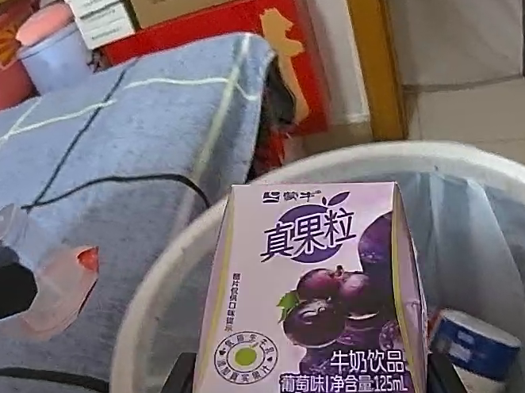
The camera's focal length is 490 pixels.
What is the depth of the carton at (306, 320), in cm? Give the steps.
True size ~ 5.2 cm
Edge pixels: (203, 320), (425, 320)
Apparent size = 425 - 203 = 222 px
Depth = focal length * true size / apparent size = 490 * 5.2 / 222 = 11.5 cm
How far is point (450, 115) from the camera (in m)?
1.230
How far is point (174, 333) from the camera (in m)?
0.253
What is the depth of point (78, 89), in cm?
54.6
